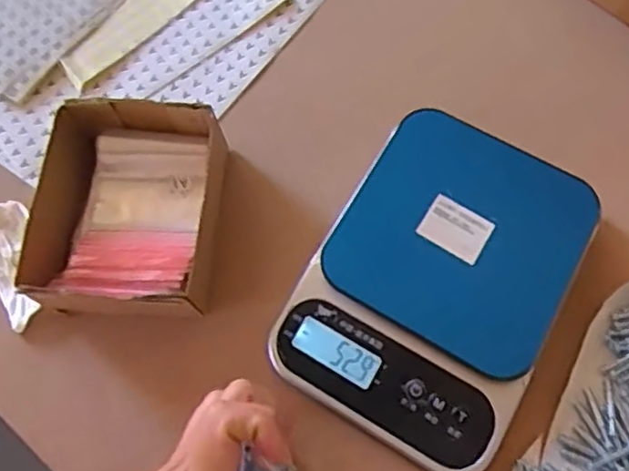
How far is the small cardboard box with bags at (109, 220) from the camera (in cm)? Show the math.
Endpoints: (124, 98), (124, 313)
Physical size ≈ 14.0 cm
Size in the image = 313 - 98 = 215 px
Focal length ≈ 650 px
Depth = focal length × physical size / size in the image = 650 × 14.0 / 215 = 42.3 cm
